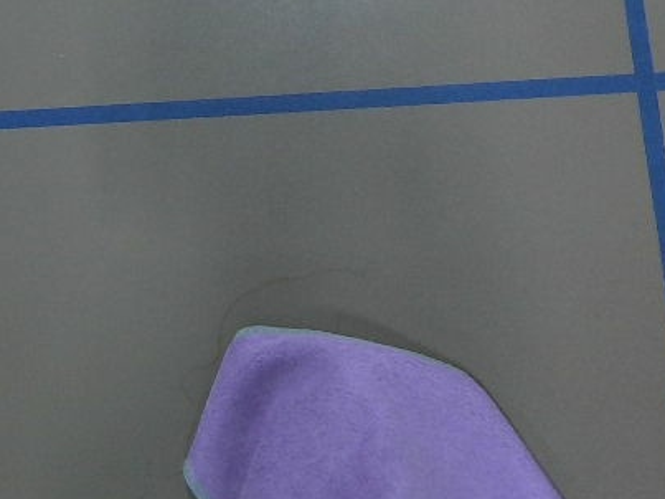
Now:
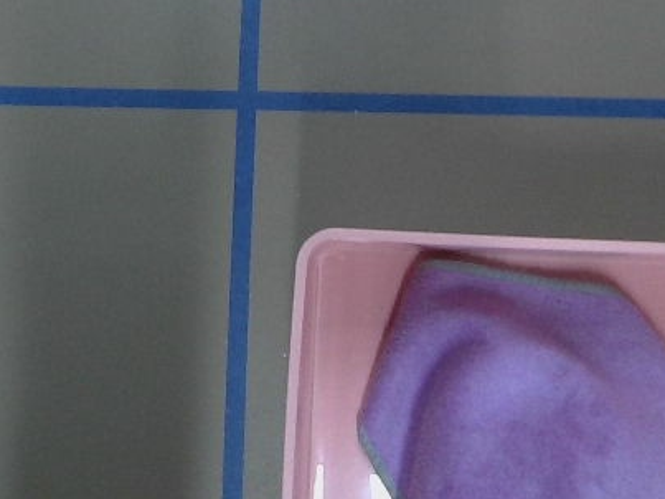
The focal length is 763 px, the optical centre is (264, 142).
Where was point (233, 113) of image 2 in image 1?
[633, 96]
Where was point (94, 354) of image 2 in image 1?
[533, 354]
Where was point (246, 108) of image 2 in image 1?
[646, 90]
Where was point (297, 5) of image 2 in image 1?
out of view
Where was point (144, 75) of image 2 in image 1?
[535, 67]
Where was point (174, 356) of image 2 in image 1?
[616, 349]
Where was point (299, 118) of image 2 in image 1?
out of view
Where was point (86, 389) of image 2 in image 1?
[531, 391]
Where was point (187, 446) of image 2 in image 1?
[648, 445]
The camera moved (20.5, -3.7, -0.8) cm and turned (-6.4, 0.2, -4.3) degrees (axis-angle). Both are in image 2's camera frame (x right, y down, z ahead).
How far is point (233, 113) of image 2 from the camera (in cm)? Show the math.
In image 1: (633, 96)
Lens distortion: small
Without the rotation = (633, 96) rotated by (6.4, -0.2, 4.3) degrees = (639, 38)
Parallax in x = 639 - 233 = 406 px
Pixels from centre = 639 - 264 = 375 px
Depth = (focal length * move right - pixels from centre * move ahead) / parallax = (763 * 20.5 - 375 * (-0.8)) / 406 = (15641.5 - (-300)) / 406 = 15941.5 / 406 = 39.3 cm
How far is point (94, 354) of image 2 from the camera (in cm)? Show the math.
In image 1: (533, 354)
Lens distortion: small
Without the rotation = (533, 354) rotated by (6.4, -0.2, 4.3) degrees = (510, 283)
Parallax in x = 510 - 94 = 416 px
Pixels from centre = 510 - 264 = 246 px
Depth = (focal length * move right - pixels from centre * move ahead) / parallax = (763 * 20.5 - 246 * (-0.8)) / 416 = (15641.5 - (-196.8)) / 416 = 15838.3 / 416 = 38.1 cm
